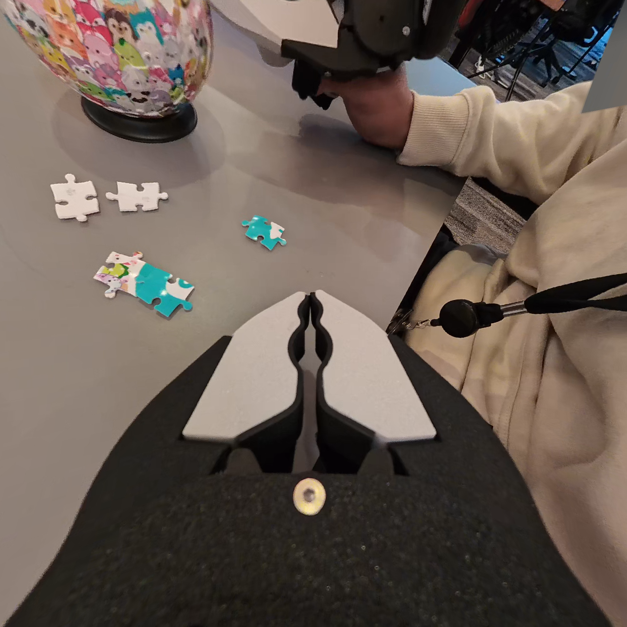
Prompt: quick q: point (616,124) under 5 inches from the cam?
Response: No

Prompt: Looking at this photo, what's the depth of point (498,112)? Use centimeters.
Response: Close to 27.9 centimeters.

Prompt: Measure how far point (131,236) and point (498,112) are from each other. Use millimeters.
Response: The distance is about 375 millimeters.

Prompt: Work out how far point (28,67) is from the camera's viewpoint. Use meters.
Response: 0.226 meters from the camera.

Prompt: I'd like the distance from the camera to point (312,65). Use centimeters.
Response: Roughly 19.6 centimeters from the viewpoint.

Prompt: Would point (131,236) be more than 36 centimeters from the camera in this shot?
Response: No

